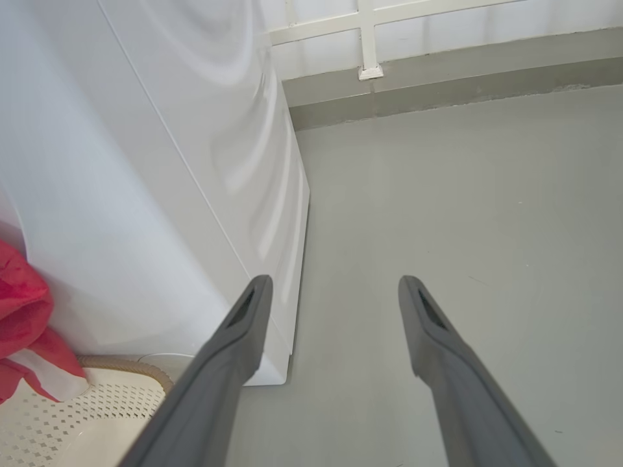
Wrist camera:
1. Which is nearer to the camera, would you say: pixel x=622, y=98 or the white machine @ x=137, y=163?
The white machine @ x=137, y=163
2. Tell me how far into the scene pixel x=211, y=74 sits, measured from the camera.
28.0cm
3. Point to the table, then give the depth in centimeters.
Not found
